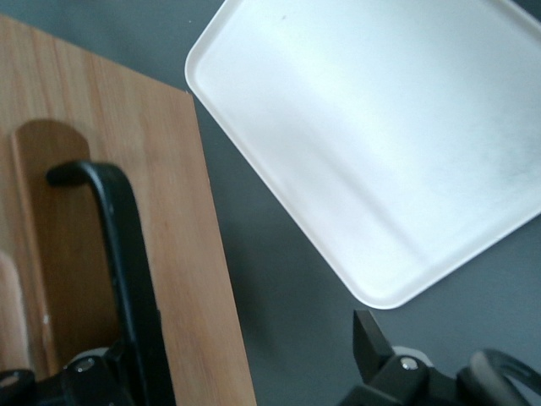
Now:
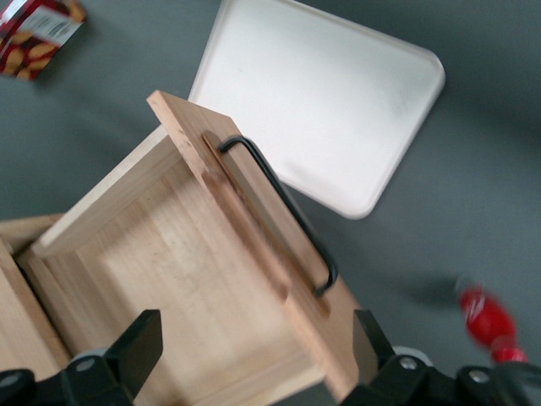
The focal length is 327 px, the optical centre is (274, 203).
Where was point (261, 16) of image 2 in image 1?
out of view
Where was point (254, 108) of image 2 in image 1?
[285, 85]
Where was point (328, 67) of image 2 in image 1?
[423, 61]
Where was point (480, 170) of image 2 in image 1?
out of view
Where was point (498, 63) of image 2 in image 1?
out of view
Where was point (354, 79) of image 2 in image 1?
[458, 97]
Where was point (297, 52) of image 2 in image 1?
[382, 20]
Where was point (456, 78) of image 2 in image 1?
out of view
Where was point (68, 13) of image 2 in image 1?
out of view
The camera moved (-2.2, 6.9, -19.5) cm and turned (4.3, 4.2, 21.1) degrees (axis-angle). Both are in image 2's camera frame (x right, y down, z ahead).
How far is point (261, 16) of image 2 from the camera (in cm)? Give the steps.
In image 1: out of view, so can't triangulate
Estimated depth ≈ 53.8 cm
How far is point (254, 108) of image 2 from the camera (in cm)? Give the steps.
In image 1: (285, 85)
Lens distortion: small
With the camera's turn undone = (285, 85) rotated by (-4.3, -4.2, -21.1) degrees = (224, 119)
Shift in x = 224 - 254 = -30 px
Pixels from centre = 224 - 274 = -50 px
Depth = (focal length × move right - pixels from centre × move ahead) / shift = (327 × (-2.2) - (-50) × (-19.5)) / (-30) = (-719.4 - 975) / (-30) = -1694.4 / (-30) = 56.5 cm
